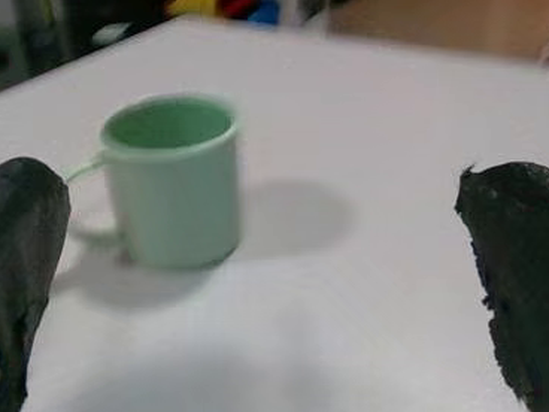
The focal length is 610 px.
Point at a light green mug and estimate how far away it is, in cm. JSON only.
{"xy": [173, 178], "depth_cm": 32.7}
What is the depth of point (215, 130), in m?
0.37
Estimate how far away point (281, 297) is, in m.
0.33
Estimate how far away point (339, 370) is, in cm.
28.0
